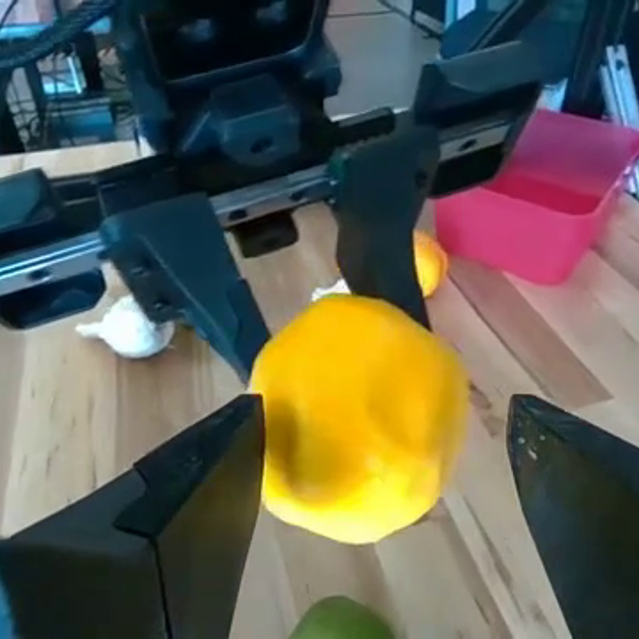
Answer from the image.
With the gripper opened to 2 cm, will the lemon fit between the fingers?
no
